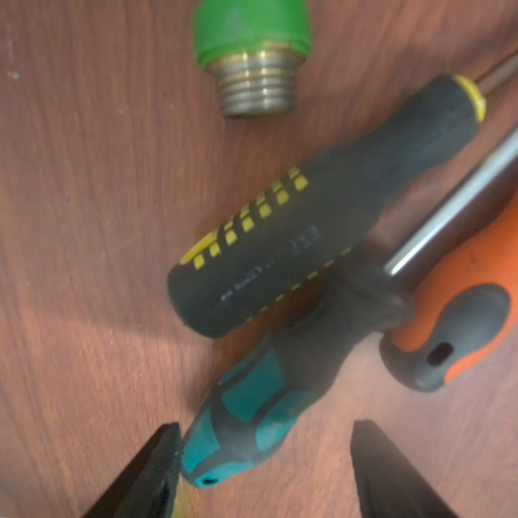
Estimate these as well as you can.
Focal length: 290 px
Question: How far away from the fingertips is the teal-handled screwdriver @ [256, 399] in cm? No need to be exact. Reply in plain English.
Answer: Distance from the claw tips to the teal-handled screwdriver @ [256, 399] is estimated at 1 cm.

